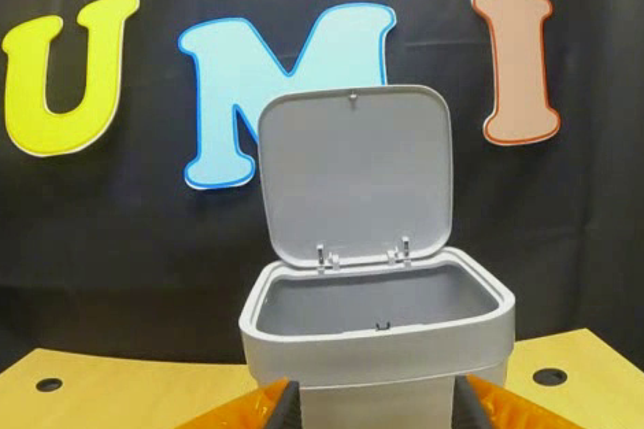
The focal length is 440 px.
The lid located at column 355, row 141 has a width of 19 centimetres.
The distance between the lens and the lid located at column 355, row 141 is 42 centimetres.
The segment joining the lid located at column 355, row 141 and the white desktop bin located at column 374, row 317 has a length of 21 centimetres.
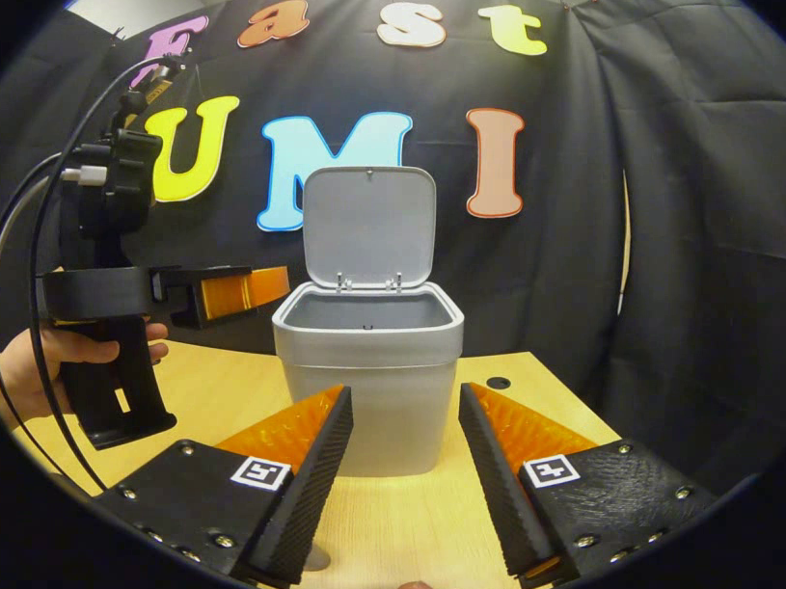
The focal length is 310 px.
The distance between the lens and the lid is 43 centimetres.
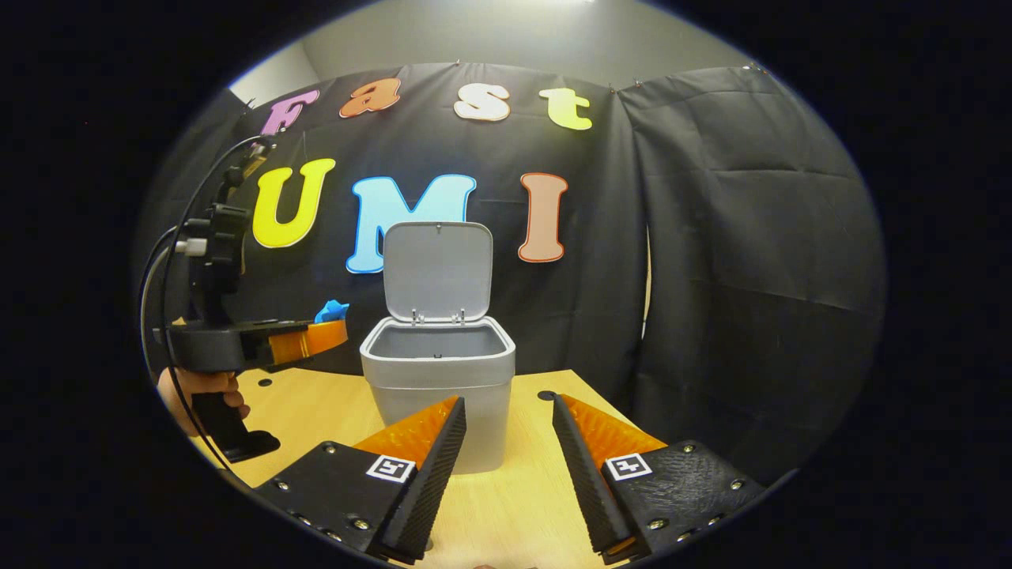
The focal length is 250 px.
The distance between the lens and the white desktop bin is 45 centimetres.
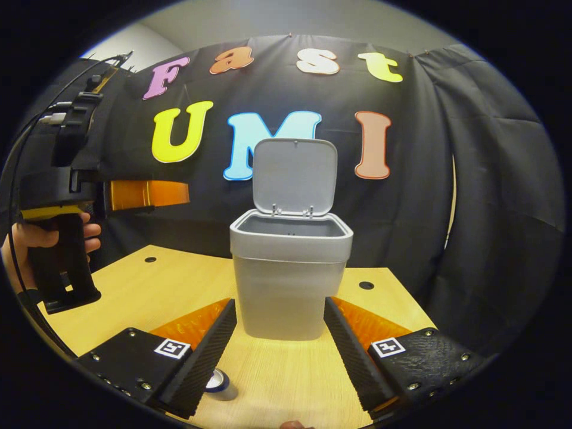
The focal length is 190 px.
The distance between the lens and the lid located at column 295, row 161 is 41 centimetres.
